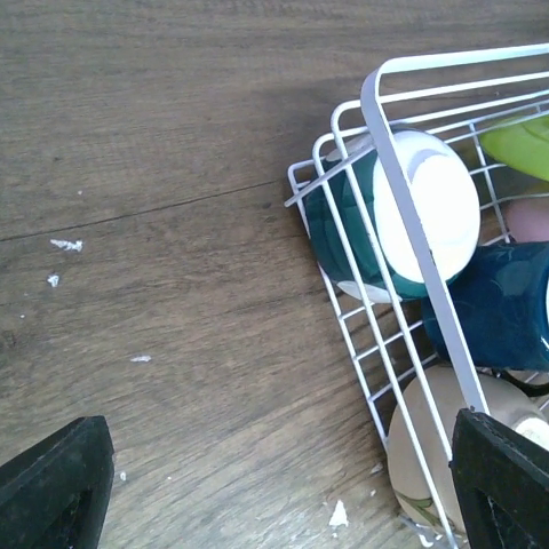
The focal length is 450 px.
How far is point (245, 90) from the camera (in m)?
0.297
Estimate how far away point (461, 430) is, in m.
0.090
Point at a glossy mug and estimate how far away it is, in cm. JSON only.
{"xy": [530, 302], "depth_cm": 25.9}
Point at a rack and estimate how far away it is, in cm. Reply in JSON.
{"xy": [380, 386], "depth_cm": 32.2}
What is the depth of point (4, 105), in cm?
22.3
